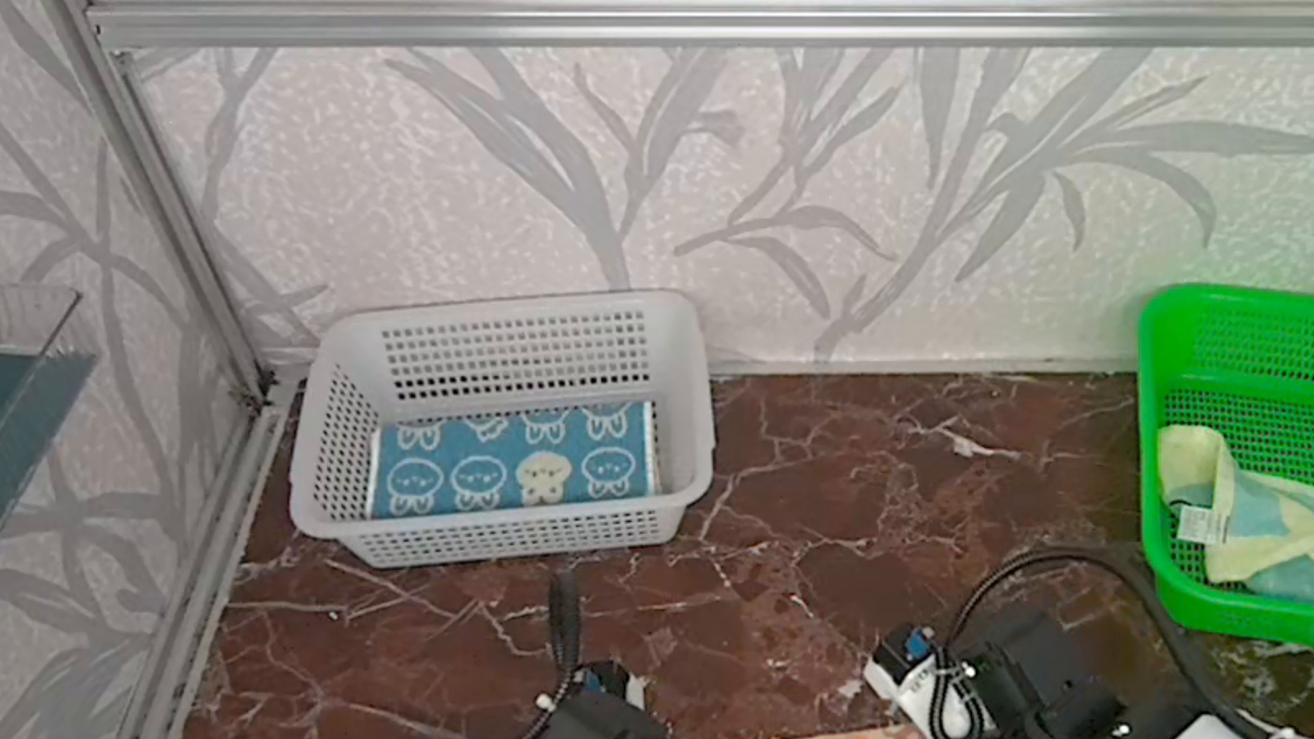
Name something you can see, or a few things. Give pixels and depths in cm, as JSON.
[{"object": "blue bunny pattern towel", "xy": [546, 455], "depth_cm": 114.6}, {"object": "white plastic perforated basket", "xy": [578, 422], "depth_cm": 117.1}]
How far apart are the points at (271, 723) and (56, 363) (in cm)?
36.1
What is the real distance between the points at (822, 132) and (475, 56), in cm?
30.4
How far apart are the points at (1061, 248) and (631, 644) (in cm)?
55.9
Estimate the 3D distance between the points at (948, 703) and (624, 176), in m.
0.586
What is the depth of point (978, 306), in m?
1.231
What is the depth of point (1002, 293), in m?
1.223
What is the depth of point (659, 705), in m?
0.999
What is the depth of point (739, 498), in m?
1.144
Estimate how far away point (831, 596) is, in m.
1.076
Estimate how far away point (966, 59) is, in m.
1.023
